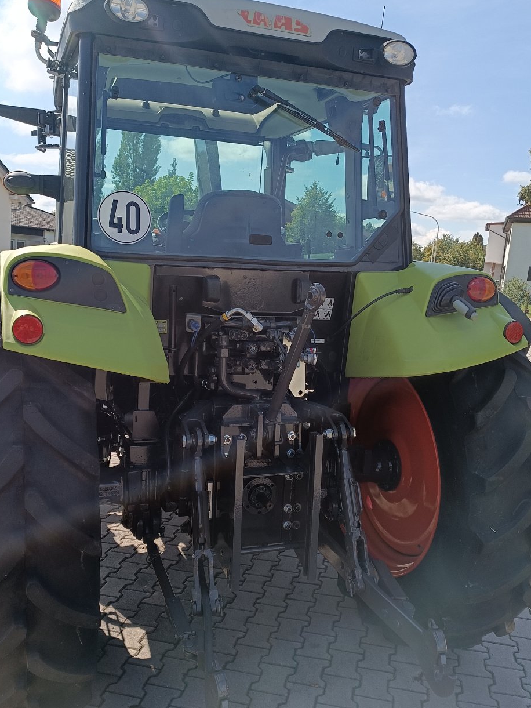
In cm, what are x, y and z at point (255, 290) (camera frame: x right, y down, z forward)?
(-4, -26, 278)

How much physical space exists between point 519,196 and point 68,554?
4394 centimetres

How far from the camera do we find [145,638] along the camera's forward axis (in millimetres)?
2990

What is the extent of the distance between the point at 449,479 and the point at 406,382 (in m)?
0.49

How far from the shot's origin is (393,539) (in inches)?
125

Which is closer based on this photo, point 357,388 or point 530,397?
point 530,397

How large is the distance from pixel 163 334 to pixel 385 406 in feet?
3.74

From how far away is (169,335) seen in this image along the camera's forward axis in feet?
8.97

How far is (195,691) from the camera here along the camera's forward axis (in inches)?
104

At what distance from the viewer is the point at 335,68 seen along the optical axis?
9.54ft

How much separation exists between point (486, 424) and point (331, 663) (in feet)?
4.24

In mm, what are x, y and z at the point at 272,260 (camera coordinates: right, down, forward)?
(28, -395, 2825)

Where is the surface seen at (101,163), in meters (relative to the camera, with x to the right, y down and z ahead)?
(-0.66, -0.76, 2.67)

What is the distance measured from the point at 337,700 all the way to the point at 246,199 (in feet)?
6.97

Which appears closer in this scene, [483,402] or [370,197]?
[483,402]

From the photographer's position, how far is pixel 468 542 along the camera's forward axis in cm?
256

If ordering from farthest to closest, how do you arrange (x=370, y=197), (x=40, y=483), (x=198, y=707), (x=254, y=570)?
(x=254, y=570) > (x=370, y=197) > (x=198, y=707) > (x=40, y=483)

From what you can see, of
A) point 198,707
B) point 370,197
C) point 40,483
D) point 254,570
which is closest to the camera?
point 40,483

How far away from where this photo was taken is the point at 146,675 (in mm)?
2724

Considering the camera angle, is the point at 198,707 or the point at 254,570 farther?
the point at 254,570

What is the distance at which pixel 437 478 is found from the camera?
280 centimetres

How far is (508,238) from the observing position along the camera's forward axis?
48.4 m

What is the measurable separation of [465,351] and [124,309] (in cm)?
129
